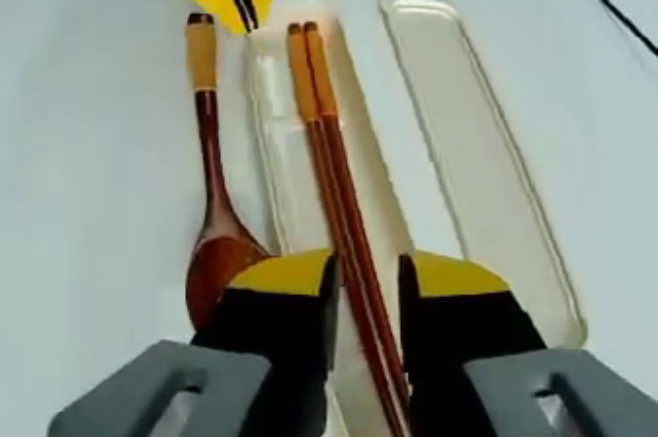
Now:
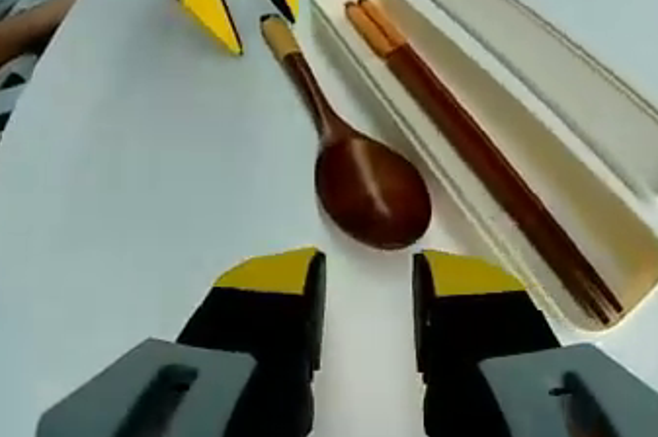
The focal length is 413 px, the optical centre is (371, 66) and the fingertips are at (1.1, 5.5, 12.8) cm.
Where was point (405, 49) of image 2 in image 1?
[329, 120]
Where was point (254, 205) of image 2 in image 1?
[124, 282]
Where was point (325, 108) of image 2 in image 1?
[218, 181]
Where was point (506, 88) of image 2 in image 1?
[404, 212]
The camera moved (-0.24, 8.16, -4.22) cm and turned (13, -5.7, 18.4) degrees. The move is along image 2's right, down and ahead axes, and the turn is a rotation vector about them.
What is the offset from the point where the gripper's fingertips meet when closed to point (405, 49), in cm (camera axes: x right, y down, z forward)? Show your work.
Same point in image 1: (329, 120)
Lens distortion: small
With the camera's turn undone = (329, 120) rotated by (-13, 5.7, -18.4) degrees = (404, 223)
Parallax in y = 223 - 49 = 174 px
Pixels from centre = 223 - 66 = 157 px
Depth = (focal length · move down - pixels from centre · move ahead) / parallax = (413 · 8.16 - 157 · (-4.22)) / 174 = (3370.08 - (-662.54)) / 174 = 4032.62 / 174 = 23.2 cm
Right of the camera = (x - centre x) · depth / focal length = (405 - 371) · 23.2 / 413 = 1.9 cm
Down from the camera = (y - centre y) · depth / focal length = (49 - 66) · 23.2 / 413 = -1.0 cm
Offset = (right, down, depth) - fingertips = (1.9, -1.0, 23.2) - (1.1, 5.5, 12.8) = (0.8, -6.5, 10.4) cm
Between the fingers? no
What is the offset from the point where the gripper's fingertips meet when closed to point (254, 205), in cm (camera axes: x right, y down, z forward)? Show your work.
Same point in image 1: (124, 282)
Lens distortion: too large to triangulate
Depth ≈ 15.5 cm
Right of the camera ≈ -4.7 cm
Down from the camera ≈ 5.6 cm
Offset = (right, down, depth) - fingertips = (-4.7, 5.6, 15.5) - (1.1, 5.5, 12.8) = (-5.8, 0.1, 2.7) cm
Between the fingers? no
